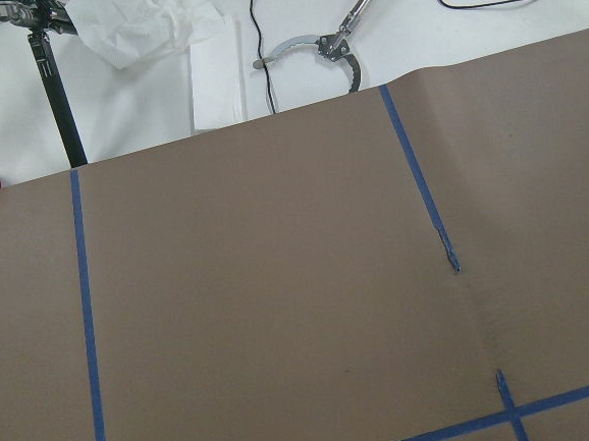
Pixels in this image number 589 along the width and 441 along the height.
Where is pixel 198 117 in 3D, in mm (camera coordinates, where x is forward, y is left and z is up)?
(709, 143, 153)

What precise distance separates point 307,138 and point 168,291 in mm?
245

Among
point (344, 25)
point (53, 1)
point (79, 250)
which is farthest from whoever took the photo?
point (344, 25)

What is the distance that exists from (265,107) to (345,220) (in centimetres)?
27.0

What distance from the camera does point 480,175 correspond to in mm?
545

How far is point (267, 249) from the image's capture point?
537 millimetres

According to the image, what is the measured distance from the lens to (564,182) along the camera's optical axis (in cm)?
53.3

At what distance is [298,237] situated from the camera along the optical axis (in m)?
0.539

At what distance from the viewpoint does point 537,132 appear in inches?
21.94

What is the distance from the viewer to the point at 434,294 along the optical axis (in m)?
0.502

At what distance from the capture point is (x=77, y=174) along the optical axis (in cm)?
59.4

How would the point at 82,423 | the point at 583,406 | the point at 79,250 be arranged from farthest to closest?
the point at 79,250
the point at 82,423
the point at 583,406

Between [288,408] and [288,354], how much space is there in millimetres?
53

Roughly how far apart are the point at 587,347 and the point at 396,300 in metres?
0.192

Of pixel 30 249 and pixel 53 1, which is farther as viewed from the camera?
pixel 53 1

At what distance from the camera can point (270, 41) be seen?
0.769 meters

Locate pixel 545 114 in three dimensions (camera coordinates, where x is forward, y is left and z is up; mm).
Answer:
(565, -300, 126)

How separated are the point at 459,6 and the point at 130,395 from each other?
2.406 ft

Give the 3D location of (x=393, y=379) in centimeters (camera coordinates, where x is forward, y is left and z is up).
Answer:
(47.5, -10.0, -16.1)

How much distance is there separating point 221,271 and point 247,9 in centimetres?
48.3

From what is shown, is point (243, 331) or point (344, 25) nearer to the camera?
point (243, 331)

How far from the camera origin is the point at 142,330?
51.7cm

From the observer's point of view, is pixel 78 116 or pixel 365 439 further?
pixel 78 116
